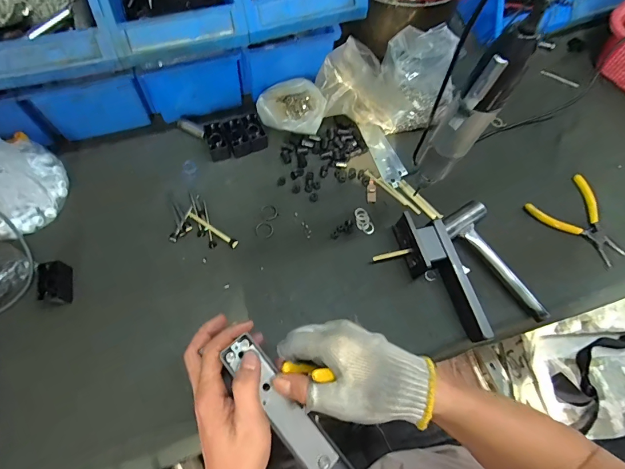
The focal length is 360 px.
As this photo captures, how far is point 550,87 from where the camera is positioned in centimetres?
68.1

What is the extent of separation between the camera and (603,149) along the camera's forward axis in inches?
23.62

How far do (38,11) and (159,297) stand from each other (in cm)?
38.1

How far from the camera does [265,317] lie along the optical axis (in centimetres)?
47.0

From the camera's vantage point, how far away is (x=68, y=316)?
0.46 meters

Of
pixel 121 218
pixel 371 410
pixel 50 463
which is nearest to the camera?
pixel 371 410

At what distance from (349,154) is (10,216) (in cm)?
50.1

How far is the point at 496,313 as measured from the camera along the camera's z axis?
506 millimetres

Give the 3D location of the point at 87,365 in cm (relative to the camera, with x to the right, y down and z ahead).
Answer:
(-28.9, 16.8, 44.2)

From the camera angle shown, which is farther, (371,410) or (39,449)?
(39,449)

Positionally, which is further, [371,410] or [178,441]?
[178,441]

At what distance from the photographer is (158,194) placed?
20.96 inches

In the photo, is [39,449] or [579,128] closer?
[39,449]

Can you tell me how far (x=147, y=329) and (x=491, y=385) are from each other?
594mm

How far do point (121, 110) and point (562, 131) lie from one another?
693mm

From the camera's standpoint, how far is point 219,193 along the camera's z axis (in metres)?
0.54

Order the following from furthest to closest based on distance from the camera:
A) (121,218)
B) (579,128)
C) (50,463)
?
(579,128)
(121,218)
(50,463)

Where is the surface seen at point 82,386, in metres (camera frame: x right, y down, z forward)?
(-0.291, 0.192, 0.435)

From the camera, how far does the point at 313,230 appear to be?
53.0 centimetres

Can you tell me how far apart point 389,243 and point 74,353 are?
17.74 inches

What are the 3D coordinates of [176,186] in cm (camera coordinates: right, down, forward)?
(-21.0, -7.4, 54.2)

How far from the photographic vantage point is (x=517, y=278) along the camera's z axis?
0.50 meters

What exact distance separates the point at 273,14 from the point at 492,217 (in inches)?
15.73
